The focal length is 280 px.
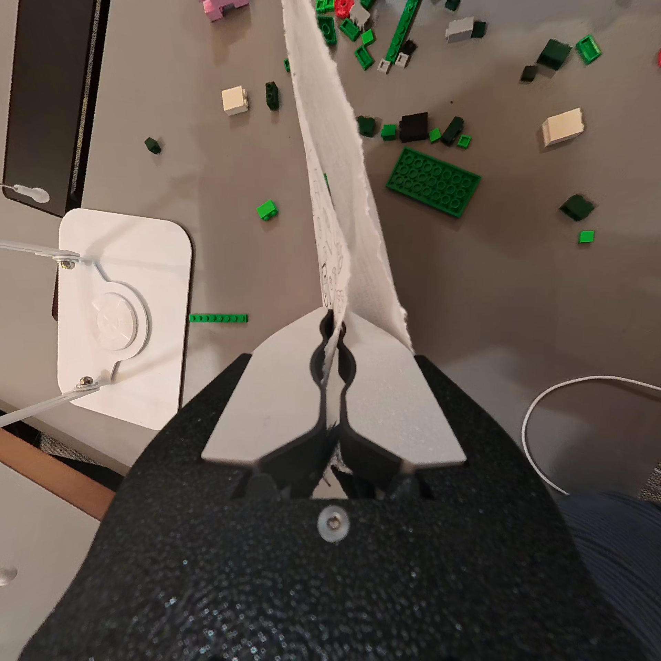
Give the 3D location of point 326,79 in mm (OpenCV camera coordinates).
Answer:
(-1, -81, 89)

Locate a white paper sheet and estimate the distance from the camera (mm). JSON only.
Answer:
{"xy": [332, 150], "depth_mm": 98}

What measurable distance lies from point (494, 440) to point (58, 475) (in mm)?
452

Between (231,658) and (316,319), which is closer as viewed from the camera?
(231,658)

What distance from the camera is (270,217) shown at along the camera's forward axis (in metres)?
0.256

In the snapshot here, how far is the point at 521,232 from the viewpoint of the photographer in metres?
0.215

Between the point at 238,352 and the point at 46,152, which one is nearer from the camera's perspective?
the point at 238,352

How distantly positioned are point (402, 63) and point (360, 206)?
210 mm

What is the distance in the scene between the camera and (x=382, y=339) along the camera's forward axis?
0.104 m

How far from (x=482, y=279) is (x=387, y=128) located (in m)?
0.142

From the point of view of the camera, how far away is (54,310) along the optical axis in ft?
1.077

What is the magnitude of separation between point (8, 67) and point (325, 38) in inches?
14.02

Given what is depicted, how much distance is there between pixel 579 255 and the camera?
0.683 ft

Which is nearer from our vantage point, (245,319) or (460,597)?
(460,597)

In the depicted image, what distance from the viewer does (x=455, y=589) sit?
0.042 m

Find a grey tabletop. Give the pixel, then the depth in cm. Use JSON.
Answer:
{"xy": [447, 293], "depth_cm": 23.2}

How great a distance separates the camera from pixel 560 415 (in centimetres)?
22.4

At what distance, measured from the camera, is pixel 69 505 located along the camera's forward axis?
29.4 centimetres

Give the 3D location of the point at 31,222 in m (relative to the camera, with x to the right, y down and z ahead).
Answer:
(-0.345, -0.125, 0.320)
